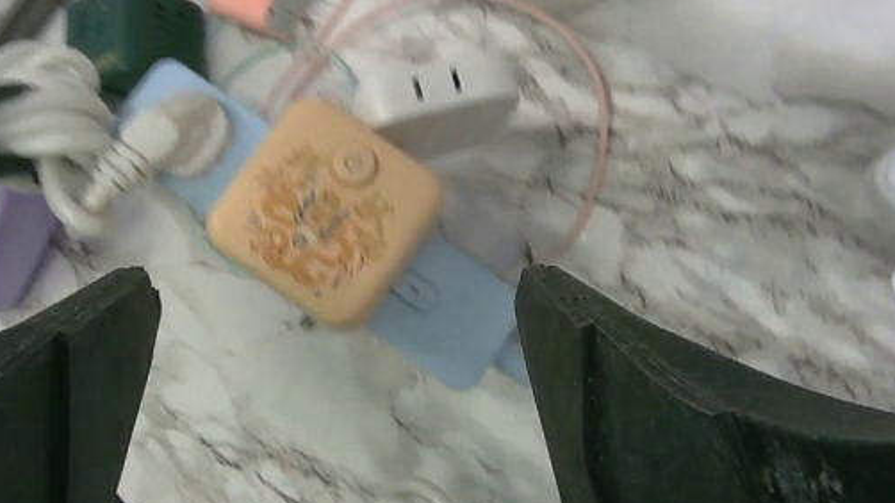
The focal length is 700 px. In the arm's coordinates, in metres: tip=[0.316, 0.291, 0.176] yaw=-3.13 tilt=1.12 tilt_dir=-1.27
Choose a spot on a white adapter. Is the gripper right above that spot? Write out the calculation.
White adapter: at (437, 109)
Going straight down, the gripper lands at: (554, 293)
Error right in the image ≈ -0.006 m
Error up in the image ≈ 0.055 m
Image right, in the arm's axes = (cos(yaw), sin(yaw)) = (cos(-3.13), sin(-3.13)) = (-1.000, -0.012)
Image up, in the arm's axes = (-sin(yaw), cos(yaw)) = (0.012, -1.000)
Move = error right × image right + error up × image up = -0.006 × (-1.000, -0.012) + 0.055 × (0.012, -1.000) = (0.007, -0.055) m
Goal = tip + move = (0.316, 0.291) + (0.007, -0.055) = (0.323, 0.236) m
Distance to move = √(0.007² + (-0.055)²) = 0.055 m
Lined up (within 0.02 m)? 0.055 ≥ 0.02, so no
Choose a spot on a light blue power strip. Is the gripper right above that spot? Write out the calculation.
Light blue power strip: at (444, 314)
Going straight down, the gripper lands at: (554, 293)
Error right in the image ≈ -0.026 m
Error up in the image ≈ -0.008 m
Image right, in the arm's axes = (cos(yaw), sin(yaw)) = (cos(-3.13), sin(-3.13)) = (-1.000, -0.012)
Image up, in the arm's axes = (-sin(yaw), cos(yaw)) = (0.012, -1.000)
Move = error right × image right + error up × image up = -0.026 × (-1.000, -0.012) + (-0.008) × (0.012, -1.000) = (0.026, 0.008) m
Goal = tip + move = (0.316, 0.291) + (0.026, 0.008) = (0.342, 0.299) m
Distance to move = √(0.026² + 0.008²) = 0.027 m
Lined up (within 0.02 m)? 0.027 ≥ 0.02, so no
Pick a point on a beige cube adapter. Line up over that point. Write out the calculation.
Beige cube adapter: at (330, 211)
Going straight down, the gripper lands at: (554, 293)
Error right in the image ≈ -0.031 m
Error up in the image ≈ 0.022 m
Image right, in the arm's axes = (cos(yaw), sin(yaw)) = (cos(-3.13), sin(-3.13)) = (-1.000, -0.012)
Image up, in the arm's axes = (-sin(yaw), cos(yaw)) = (0.012, -1.000)
Move = error right × image right + error up × image up = -0.031 × (-1.000, -0.012) + 0.022 × (0.012, -1.000) = (0.031, -0.022) m
Goal = tip + move = (0.316, 0.291) + (0.031, -0.022) = (0.347, 0.269) m
Distance to move = √(0.031² + (-0.022)²) = 0.038 m
Already lined up (within 0.02 m)? 0.038 ≥ 0.02, so no
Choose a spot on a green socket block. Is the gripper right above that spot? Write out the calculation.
Green socket block: at (132, 24)
Going straight down, the gripper lands at: (554, 293)
Error right in the image ≈ -0.183 m
Error up in the image ≈ 0.135 m
Image right, in the arm's axes = (cos(yaw), sin(yaw)) = (cos(-3.13), sin(-3.13)) = (-1.000, -0.012)
Image up, in the arm's axes = (-sin(yaw), cos(yaw)) = (0.012, -1.000)
Move = error right × image right + error up × image up = -0.183 × (-1.000, -0.012) + 0.135 × (0.012, -1.000) = (0.185, -0.133) m
Goal = tip + move = (0.316, 0.291) + (0.185, -0.133) = (0.501, 0.158) m
Distance to move = √(0.185² + (-0.133)²) = 0.228 m
Lined up (within 0.02 m)? 0.228 ≥ 0.02, so no
